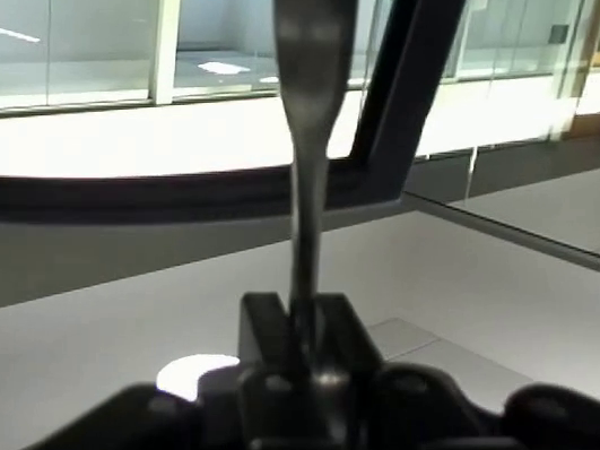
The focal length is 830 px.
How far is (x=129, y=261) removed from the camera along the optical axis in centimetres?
298.1

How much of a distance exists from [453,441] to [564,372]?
12.839 feet

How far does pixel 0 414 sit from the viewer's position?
245.9 centimetres

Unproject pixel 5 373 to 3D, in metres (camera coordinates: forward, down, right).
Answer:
(2.454, 0.463, -0.911)

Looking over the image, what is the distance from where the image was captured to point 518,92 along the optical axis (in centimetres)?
496.0

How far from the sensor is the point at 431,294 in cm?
428.9

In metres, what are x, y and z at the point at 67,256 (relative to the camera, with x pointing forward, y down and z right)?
(2.943, 0.112, -0.847)

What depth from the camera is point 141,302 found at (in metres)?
2.870

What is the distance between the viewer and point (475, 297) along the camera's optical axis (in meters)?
4.113

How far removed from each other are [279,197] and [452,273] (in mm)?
4054

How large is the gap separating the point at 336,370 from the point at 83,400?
8.990 feet

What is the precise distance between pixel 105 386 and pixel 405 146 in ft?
8.961

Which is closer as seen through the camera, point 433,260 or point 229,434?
point 229,434

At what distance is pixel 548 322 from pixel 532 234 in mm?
413

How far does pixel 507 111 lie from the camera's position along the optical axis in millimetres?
4945

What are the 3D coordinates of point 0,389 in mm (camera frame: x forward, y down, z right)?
(2447, 512, -923)

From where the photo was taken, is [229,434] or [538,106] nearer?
[229,434]

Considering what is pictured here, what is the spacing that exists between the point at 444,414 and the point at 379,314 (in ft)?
13.767

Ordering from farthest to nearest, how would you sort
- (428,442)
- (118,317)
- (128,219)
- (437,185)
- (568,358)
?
(437,185) > (568,358) > (118,317) > (128,219) > (428,442)

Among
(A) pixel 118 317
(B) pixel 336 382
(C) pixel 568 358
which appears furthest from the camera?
(C) pixel 568 358

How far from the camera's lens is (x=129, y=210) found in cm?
20.2

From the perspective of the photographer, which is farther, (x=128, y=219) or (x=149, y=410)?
(x=128, y=219)

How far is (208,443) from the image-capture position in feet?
0.396
